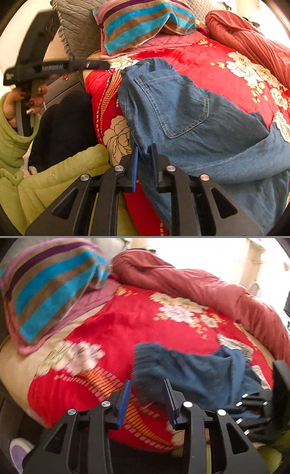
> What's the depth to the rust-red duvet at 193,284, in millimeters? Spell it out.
Five hundred eighty-three millimetres.
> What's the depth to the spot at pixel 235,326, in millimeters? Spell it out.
Five hundred fifty-six millimetres.
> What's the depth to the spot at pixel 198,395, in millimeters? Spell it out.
One hundred seventy-five millimetres.
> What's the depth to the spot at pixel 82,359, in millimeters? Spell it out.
Two hundred nineteen millimetres.
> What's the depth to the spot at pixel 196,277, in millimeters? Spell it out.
Six hundred three millimetres.
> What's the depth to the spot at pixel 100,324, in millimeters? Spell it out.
Three hundred twenty-one millimetres.
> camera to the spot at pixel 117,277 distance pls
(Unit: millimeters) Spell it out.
Six hundred twenty-nine millimetres.
